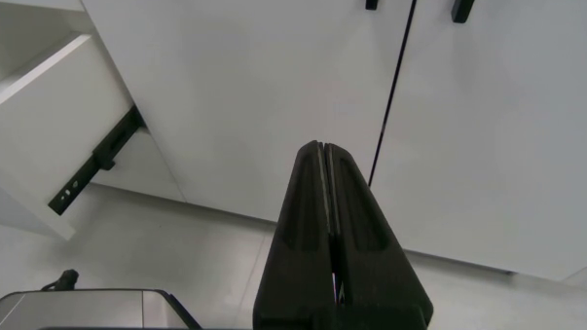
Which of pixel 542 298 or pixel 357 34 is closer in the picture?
pixel 357 34

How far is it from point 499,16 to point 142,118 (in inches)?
21.59

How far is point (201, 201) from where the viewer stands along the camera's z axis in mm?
775

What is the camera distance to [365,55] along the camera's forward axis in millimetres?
368

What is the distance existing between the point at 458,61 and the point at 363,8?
0.378 ft

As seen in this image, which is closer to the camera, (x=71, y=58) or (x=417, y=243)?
(x=71, y=58)

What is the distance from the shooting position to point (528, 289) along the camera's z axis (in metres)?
0.665

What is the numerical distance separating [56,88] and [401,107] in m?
0.452

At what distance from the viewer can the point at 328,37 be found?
0.361 metres

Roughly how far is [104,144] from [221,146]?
182 millimetres

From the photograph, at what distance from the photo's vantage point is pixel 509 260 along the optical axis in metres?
0.599

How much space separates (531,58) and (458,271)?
52.3 centimetres

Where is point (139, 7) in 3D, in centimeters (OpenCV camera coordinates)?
(-18.7, -19.2, 38.8)

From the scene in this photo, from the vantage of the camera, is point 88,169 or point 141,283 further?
point 141,283

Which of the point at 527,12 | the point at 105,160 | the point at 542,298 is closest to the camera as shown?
the point at 527,12

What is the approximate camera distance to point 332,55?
378 mm

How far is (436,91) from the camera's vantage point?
37.3 centimetres

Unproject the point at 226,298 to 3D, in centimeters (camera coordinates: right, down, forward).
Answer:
(-14.3, 28.4, 68.7)

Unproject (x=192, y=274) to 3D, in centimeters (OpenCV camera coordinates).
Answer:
(-22.6, 24.3, 72.0)

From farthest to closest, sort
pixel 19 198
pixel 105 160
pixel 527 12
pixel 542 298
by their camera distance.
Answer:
pixel 542 298 > pixel 105 160 > pixel 19 198 > pixel 527 12

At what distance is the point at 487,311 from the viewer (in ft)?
2.118

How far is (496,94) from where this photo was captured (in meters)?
0.351

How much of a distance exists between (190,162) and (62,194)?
0.778ft
